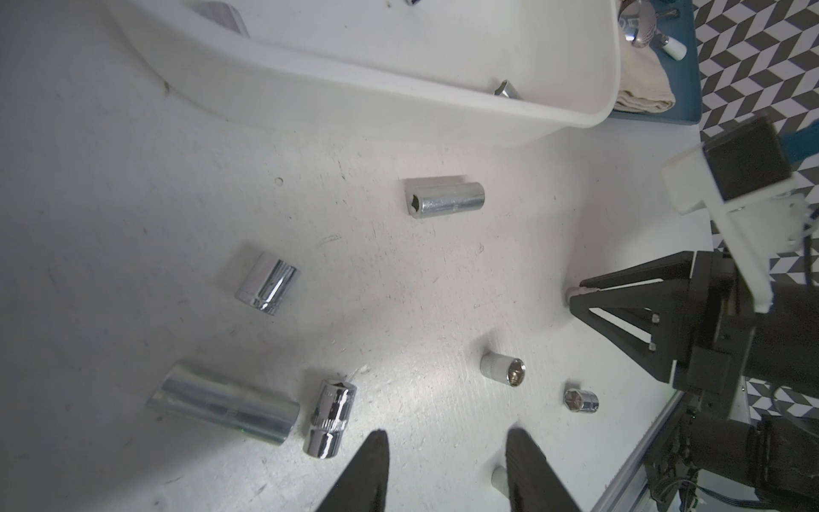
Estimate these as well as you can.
Distance from the claw tips to the short socket at 334,406 is estimated at 5.4cm.
